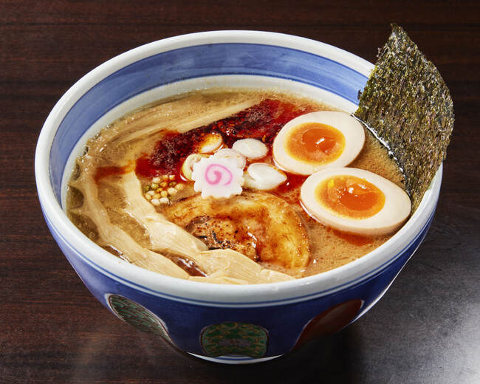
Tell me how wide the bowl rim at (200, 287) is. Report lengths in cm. 17.4 cm.
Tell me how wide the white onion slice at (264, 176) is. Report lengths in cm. 1.5 cm.
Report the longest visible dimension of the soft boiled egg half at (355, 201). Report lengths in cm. 5.8 cm.
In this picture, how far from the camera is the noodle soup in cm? 48.0 cm.
